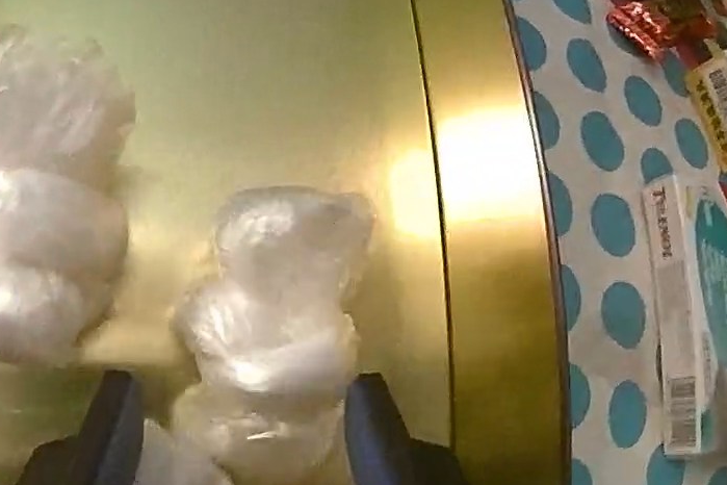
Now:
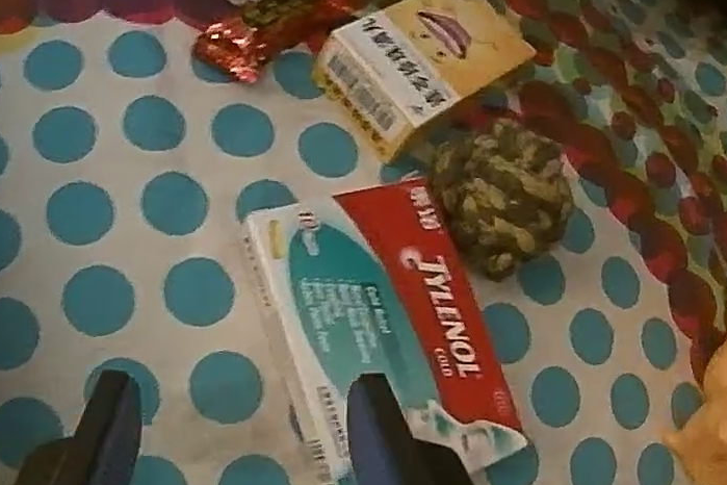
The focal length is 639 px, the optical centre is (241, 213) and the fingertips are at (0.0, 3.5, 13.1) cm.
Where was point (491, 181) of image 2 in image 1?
out of view
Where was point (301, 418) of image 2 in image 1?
[666, 357]
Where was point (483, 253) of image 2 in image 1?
out of view
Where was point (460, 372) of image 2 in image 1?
out of view
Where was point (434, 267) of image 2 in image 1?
out of view
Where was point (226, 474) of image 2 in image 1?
[615, 392]
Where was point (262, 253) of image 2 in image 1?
[680, 209]
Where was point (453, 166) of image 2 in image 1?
out of view
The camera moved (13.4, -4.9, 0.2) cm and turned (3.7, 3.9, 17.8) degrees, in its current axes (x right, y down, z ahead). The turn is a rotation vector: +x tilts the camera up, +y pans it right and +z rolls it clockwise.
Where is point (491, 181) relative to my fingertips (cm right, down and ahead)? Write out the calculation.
In image 1: out of view, so can't triangulate
Estimated depth ≈ 20.3 cm
Right of the camera ≈ 8.4 cm
Down from the camera ≈ -1.1 cm
From the fingertips = (right, down, depth) - fingertips = (8.4, -1.1, 20.3) - (0.0, 3.5, 13.1) = (8.4, -4.6, 7.2) cm
Would the fingertips close on that exact spot? no
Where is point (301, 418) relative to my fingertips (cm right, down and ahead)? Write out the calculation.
In image 1: (666, 357)
Lens distortion: too large to triangulate
Estimated depth ≈ 19.4 cm
Right of the camera ≈ 1.9 cm
Down from the camera ≈ 6.5 cm
From the fingertips = (right, down, depth) - fingertips = (1.9, 6.5, 19.4) - (0.0, 3.5, 13.1) = (1.9, 3.0, 6.3) cm
Would the fingertips close on that exact spot? no
